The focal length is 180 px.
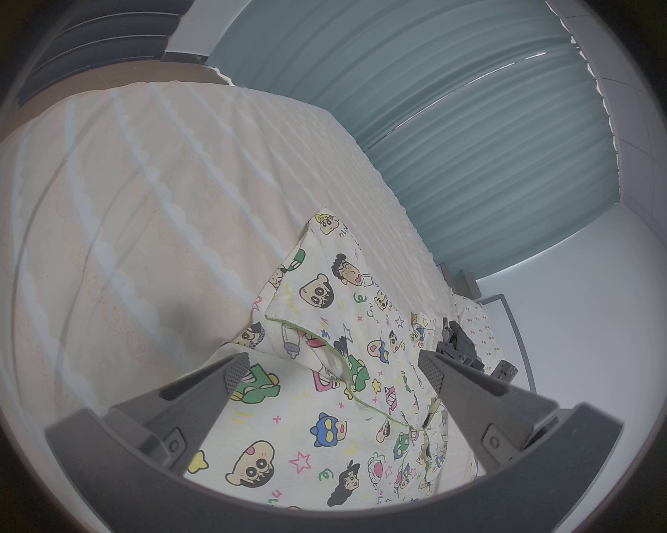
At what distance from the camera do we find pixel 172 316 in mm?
106

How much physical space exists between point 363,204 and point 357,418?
51.1 cm

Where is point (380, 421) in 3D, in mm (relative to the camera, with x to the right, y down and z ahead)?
(72, 231, 209)

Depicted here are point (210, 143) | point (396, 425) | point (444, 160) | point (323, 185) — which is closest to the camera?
point (210, 143)

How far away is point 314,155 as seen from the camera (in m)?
0.421

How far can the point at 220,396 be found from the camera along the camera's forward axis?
63 mm

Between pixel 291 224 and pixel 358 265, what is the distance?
0.131 m

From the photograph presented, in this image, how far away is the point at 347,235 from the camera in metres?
0.327

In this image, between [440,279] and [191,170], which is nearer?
[191,170]

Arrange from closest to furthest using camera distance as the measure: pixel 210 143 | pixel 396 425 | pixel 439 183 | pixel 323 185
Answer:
pixel 210 143
pixel 396 425
pixel 323 185
pixel 439 183

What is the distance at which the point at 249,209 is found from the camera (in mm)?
206

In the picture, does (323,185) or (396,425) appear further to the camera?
(323,185)

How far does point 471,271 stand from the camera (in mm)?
1598

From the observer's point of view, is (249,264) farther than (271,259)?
No

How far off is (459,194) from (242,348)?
1.617 metres

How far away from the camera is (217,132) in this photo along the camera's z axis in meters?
0.205

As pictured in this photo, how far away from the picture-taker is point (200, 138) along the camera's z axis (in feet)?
0.590

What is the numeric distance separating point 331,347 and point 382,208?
0.632m

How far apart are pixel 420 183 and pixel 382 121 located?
535 millimetres

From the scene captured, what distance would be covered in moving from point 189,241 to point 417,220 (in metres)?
1.571

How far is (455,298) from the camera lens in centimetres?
128.9

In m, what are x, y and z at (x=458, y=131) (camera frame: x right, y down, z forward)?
(0.865, -0.926, 0.891)

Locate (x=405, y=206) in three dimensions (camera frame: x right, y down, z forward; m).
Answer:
(0.589, -0.486, 1.356)
